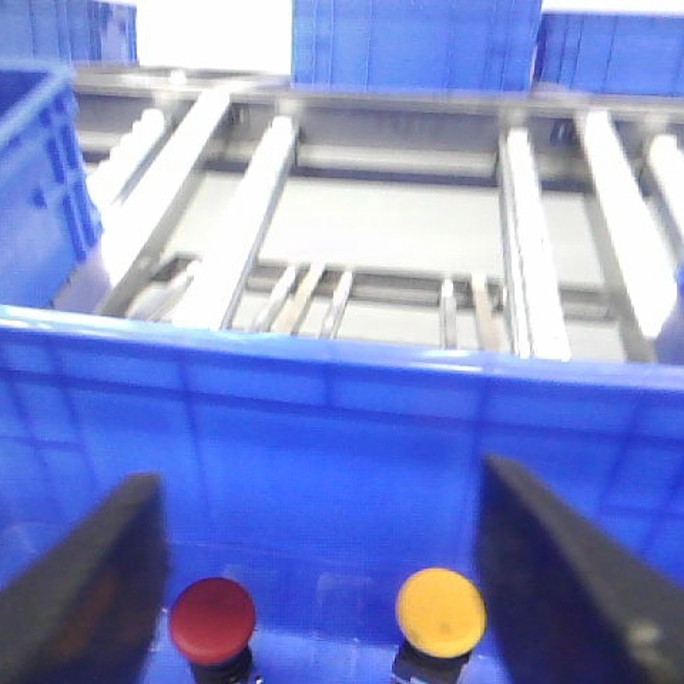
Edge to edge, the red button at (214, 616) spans 3.7 cm.
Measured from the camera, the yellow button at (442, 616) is 30.6 cm away.
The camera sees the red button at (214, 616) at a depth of 31.3 cm.
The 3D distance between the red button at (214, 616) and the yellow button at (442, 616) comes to 10.0 cm.
